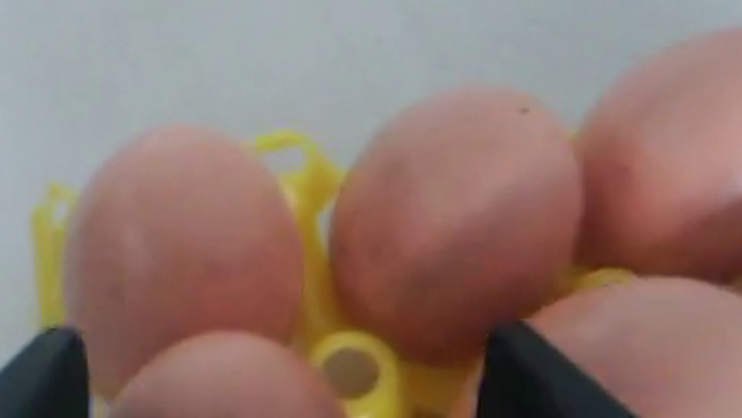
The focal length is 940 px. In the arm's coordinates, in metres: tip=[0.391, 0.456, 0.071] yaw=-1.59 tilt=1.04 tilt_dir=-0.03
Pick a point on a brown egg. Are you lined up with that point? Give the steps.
Brown egg: pixel (456, 214)
Spot straight below the gripper: (294, 394)
Gap right in the image ≈ 0.028 m
Gap up in the image ≈ 0.041 m
Image right, in the arm's axes = (cos(yaw), sin(yaw)) = (cos(-1.59), sin(-1.59)) = (-0.019, -1.000)
Image up, in the arm's axes = (-sin(yaw), cos(yaw)) = (1.000, -0.019)
Move = gap right · image right + gap up · image up = 0.028 · (-0.019, -1.000) + 0.041 · (1.000, -0.019) = (0.040, -0.029) m
Goal = tip + move = (0.391, 0.456) + (0.040, -0.029) = (0.431, 0.427) m
Length of the move = √(0.040² + (-0.029)²) = 0.049 m
Lined up (within 0.02 m)? 0.049 ≥ 0.02, so no
